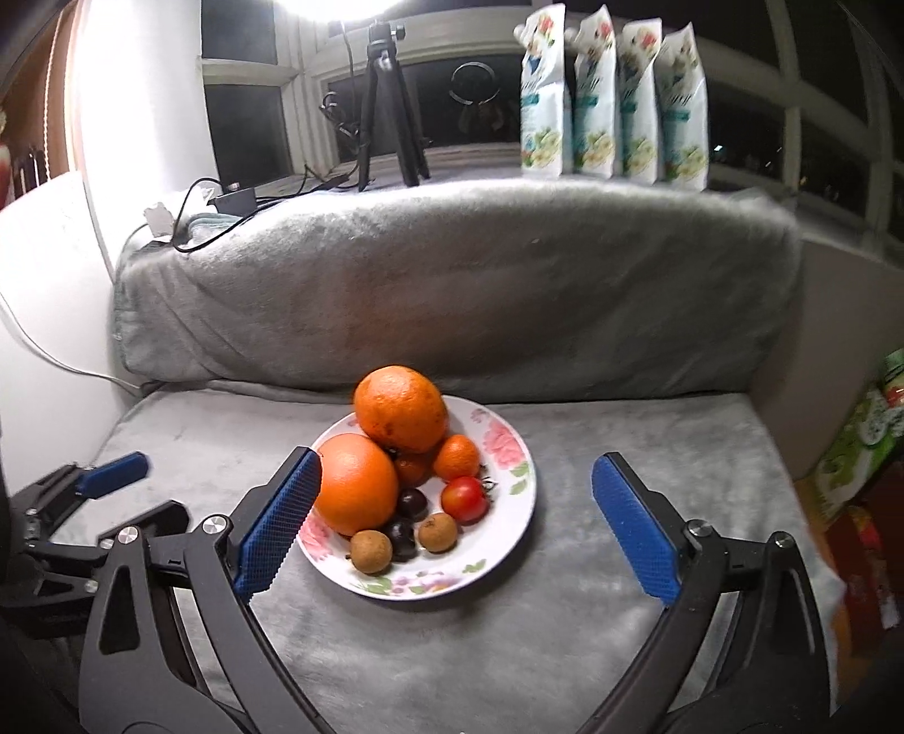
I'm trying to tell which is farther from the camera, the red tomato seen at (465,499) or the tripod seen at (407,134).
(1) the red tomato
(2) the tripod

(2) the tripod

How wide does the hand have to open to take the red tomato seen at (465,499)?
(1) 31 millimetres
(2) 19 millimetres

(1) 31 millimetres

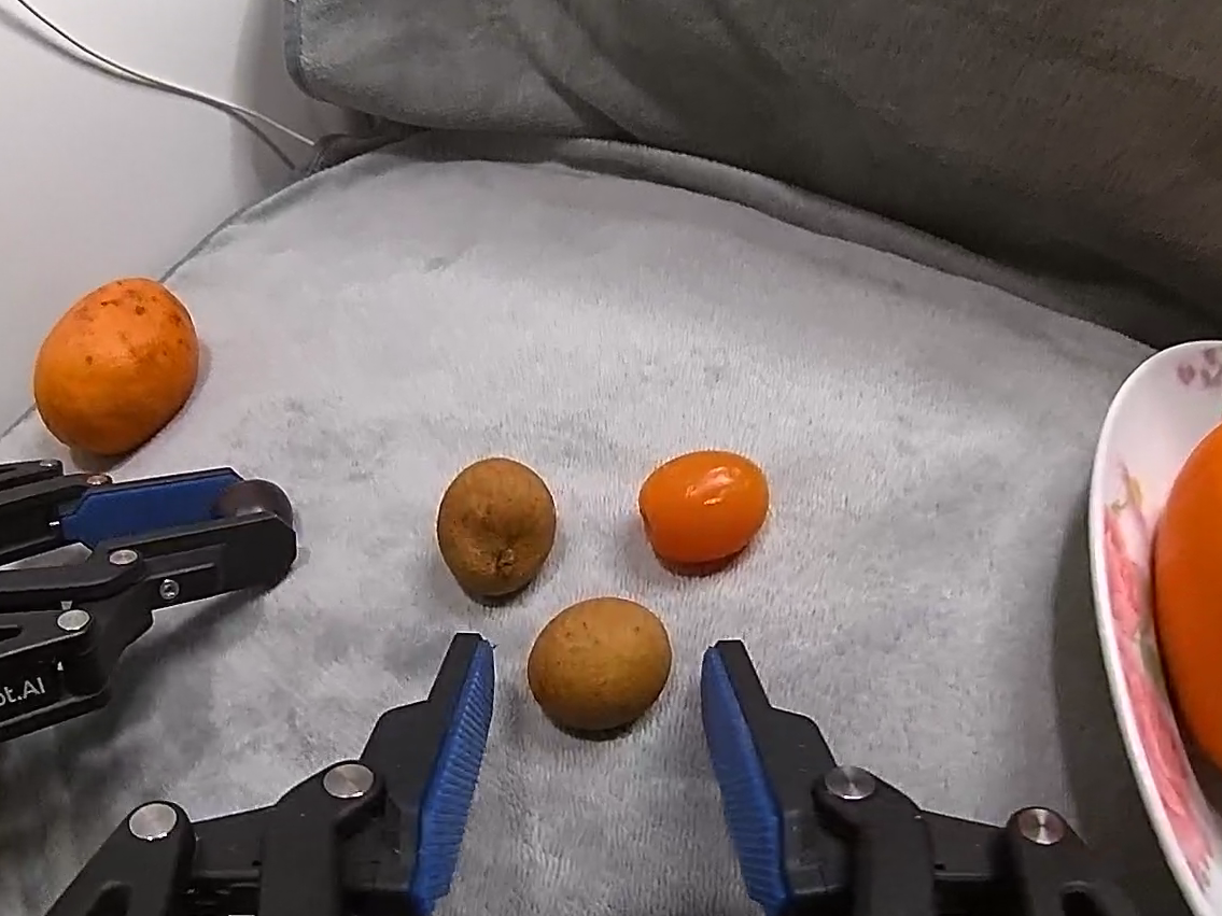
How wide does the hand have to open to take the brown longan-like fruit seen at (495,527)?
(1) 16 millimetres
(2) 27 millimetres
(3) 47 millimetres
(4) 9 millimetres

(2) 27 millimetres

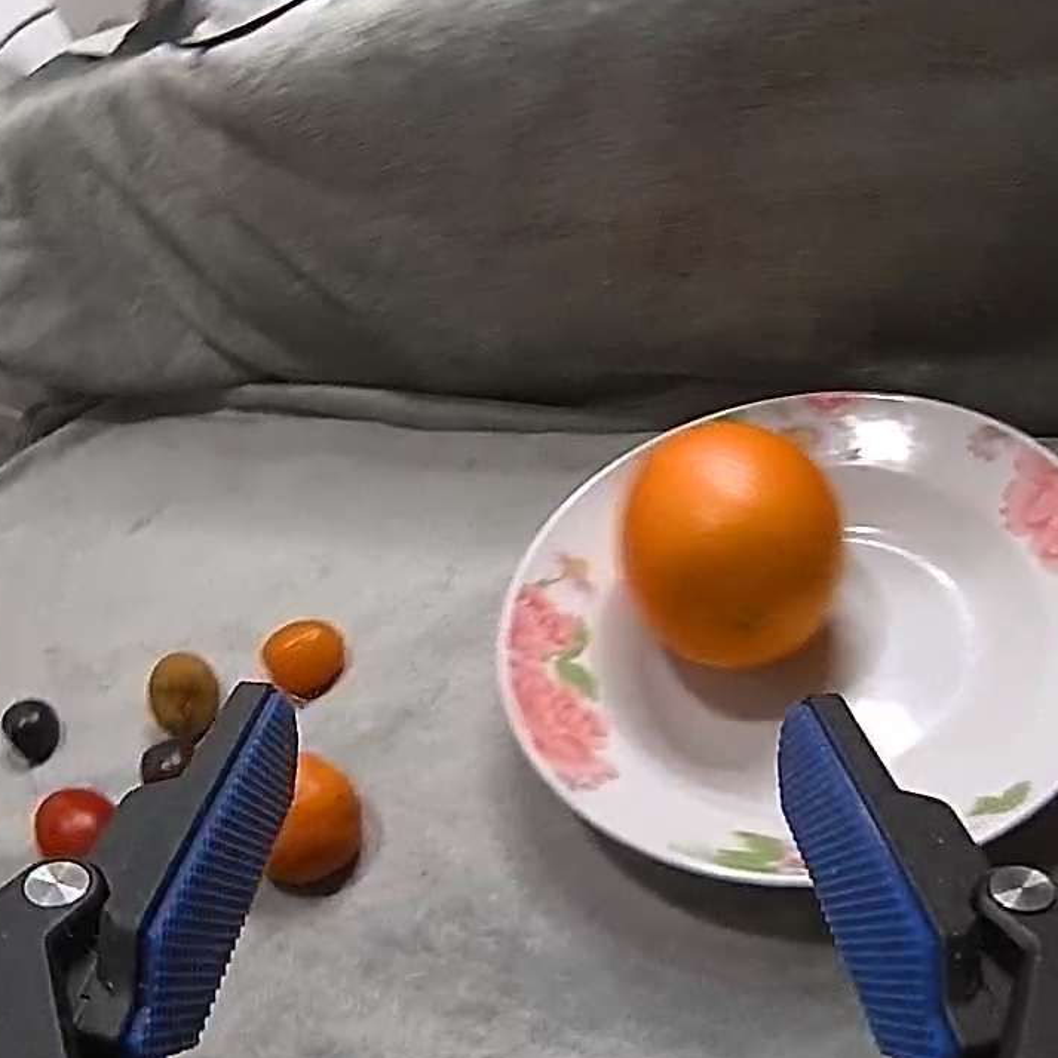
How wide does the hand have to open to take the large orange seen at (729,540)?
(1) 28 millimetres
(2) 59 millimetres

(2) 59 millimetres

